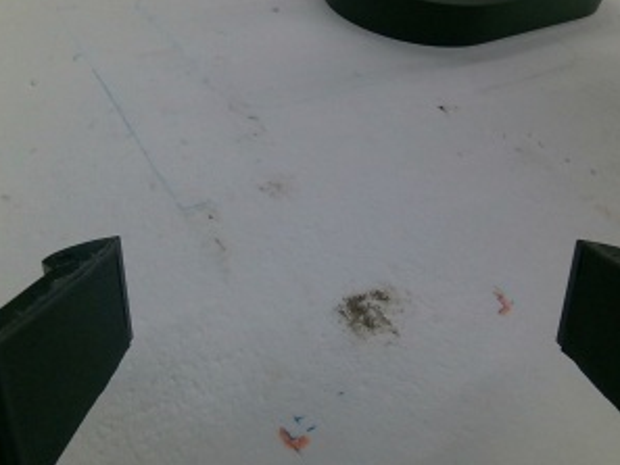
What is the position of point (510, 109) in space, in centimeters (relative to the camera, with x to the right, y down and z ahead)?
(12.4, -7.7, 28.3)

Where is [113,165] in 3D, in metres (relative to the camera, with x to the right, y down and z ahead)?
(-0.091, -0.031, 0.206)

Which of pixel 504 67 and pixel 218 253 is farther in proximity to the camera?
pixel 504 67

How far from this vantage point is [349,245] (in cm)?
19.2

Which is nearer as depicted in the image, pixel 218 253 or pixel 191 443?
pixel 191 443

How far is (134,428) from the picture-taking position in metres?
0.13

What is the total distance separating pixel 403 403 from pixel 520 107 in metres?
0.22

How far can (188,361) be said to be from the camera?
0.489 ft

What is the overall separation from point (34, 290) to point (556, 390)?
6.45 inches

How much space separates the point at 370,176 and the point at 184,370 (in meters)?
0.13

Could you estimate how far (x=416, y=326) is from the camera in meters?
0.17

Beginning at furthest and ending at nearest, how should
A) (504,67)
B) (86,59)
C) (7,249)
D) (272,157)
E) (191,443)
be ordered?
(504,67), (86,59), (272,157), (7,249), (191,443)

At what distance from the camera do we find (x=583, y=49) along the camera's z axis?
1.184 feet

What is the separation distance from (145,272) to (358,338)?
0.273ft

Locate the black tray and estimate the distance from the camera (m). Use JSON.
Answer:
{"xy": [466, 7], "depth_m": 0.311}

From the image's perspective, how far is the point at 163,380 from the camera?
0.471 ft

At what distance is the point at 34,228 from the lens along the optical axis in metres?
0.18

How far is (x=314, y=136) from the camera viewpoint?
0.785 feet
